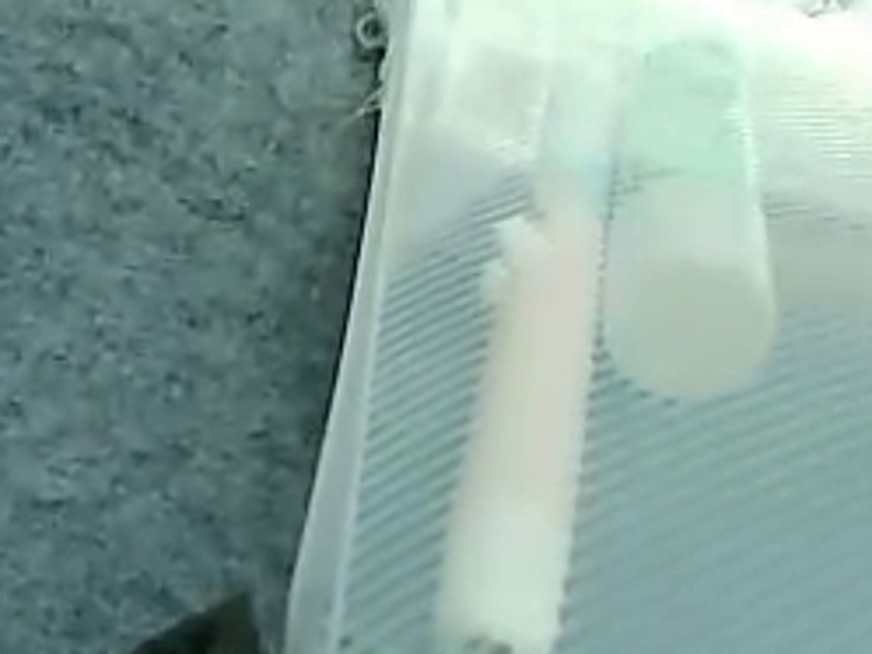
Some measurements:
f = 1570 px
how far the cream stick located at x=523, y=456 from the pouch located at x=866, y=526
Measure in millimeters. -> Best guess: 43mm.
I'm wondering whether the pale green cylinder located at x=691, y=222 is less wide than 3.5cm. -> yes
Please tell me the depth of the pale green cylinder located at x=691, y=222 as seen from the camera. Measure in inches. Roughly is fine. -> The pale green cylinder located at x=691, y=222 sits about 7in away.
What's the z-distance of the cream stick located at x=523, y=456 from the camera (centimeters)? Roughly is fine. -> It's roughly 17cm from the lens.
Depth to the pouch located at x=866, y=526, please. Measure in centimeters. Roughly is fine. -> It's roughly 18cm from the lens.
